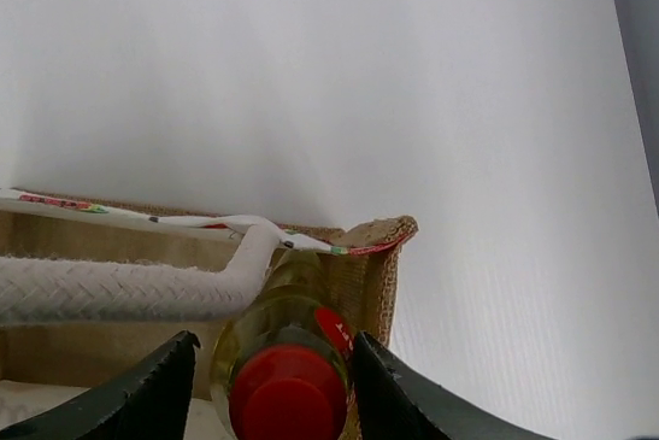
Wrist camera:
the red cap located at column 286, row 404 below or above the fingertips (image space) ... below
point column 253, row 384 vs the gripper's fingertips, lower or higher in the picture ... lower
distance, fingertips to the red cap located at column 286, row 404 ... 3.9 centimetres
